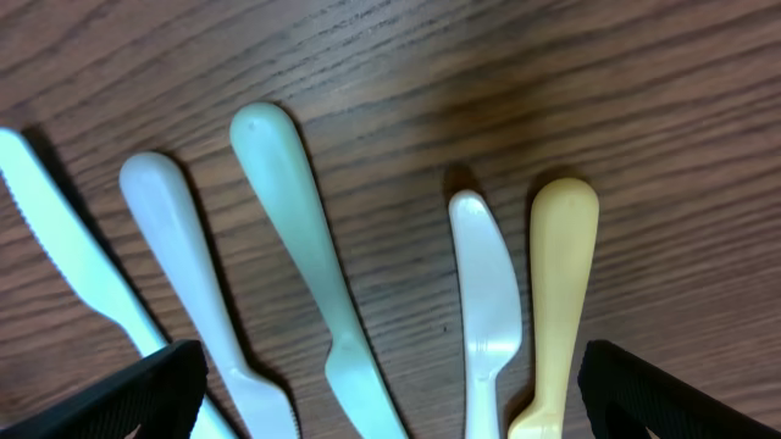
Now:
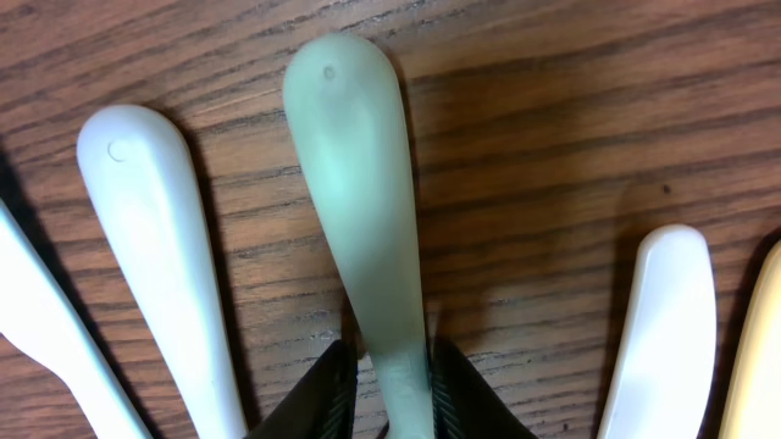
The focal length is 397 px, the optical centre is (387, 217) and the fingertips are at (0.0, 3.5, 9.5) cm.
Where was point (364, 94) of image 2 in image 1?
[275, 135]
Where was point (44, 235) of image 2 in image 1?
[102, 235]
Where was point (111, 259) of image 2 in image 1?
[145, 245]
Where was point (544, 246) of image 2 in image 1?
[402, 212]
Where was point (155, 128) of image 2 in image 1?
[163, 165]
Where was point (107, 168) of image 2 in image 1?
[138, 191]
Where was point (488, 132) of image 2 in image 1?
[355, 146]
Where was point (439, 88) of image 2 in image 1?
[322, 124]
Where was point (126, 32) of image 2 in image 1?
[139, 111]
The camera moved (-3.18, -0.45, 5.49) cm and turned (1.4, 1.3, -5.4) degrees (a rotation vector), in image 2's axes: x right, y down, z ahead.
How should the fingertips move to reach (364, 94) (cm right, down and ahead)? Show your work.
In image 1: (275, 135)
Lens distortion: small
With the camera's turn undone = (275, 135) rotated by (-1.4, -1.3, 5.4) degrees = (274, 134)
Parallax in x = 274 − 364 = -90 px
Pixels from centre = 274 − 387 = -113 px
Depth = (focal length × move right − pixels from centre × move ahead) ÷ parallax = (397 × (-3.18) − (-113) × 5.49) ÷ (-90) = (-1262.46 − (-620.37)) ÷ (-90) = -642.09 ÷ (-90) = 7.1 cm
Right of the camera = (x − centre x) × depth ÷ focal length = (364 − 387) × 7.1 ÷ 397 = -0.4 cm
Down from the camera = (y − centre y) × depth ÷ focal length = (94 − 217) × 7.1 ÷ 397 = -2.2 cm
Offset = (right, down, depth) − fingertips = (-0.4, -2.2, 7.1) − (0.0, 3.5, 9.5) = (-0.4, -5.7, -2.4) cm
Would closing now pinch that exact spot? no
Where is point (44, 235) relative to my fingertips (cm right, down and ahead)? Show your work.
In image 1: (102, 235)
Lens distortion: small
With the camera's turn undone = (102, 235) rotated by (-1.4, -1.3, 5.4) degrees = (87, 217)
Parallax in x = 87 − 44 = 43 px
Pixels from centre = 87 − 387 = -300 px
Depth = (focal length × move right − pixels from centre × move ahead) ÷ parallax = (397 × (-3.18) − (-300) × 5.49) ÷ 43 = (-1262.46 − (-1647)) ÷ 43 = 384.54 ÷ 43 = 8.9 cm
Right of the camera = (x − centre x) × depth ÷ focal length = (44 − 387) × 8.9 ÷ 397 = -7.7 cm
Down from the camera = (y − centre y) × depth ÷ focal length = (235 − 217) × 8.9 ÷ 397 = 0.4 cm
Offset = (right, down, depth) − fingertips = (-7.7, 0.4, 8.9) − (0.0, 3.5, 9.5) = (-7.7, -3.1, -0.6) cm
Would closing now pinch that exact spot? no
